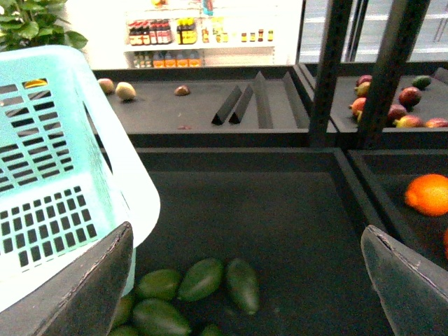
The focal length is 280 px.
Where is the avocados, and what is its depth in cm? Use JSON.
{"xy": [203, 279], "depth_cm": 47.6}
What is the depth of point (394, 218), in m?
0.564
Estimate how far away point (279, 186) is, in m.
0.756
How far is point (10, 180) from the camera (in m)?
0.381
